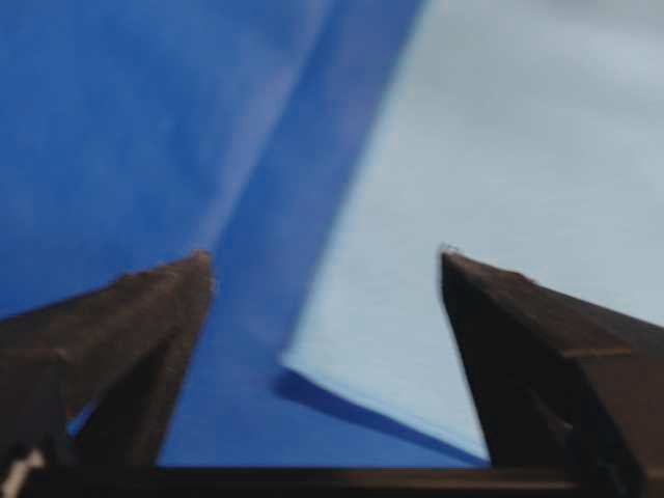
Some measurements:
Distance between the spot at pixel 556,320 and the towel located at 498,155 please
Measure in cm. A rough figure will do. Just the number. 19
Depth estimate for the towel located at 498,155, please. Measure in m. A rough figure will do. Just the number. 0.28
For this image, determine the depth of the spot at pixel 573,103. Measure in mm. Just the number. 290
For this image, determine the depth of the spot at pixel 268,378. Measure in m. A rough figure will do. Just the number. 0.24
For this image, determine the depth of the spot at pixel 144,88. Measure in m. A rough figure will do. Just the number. 0.30
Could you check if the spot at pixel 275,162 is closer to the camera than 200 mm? no
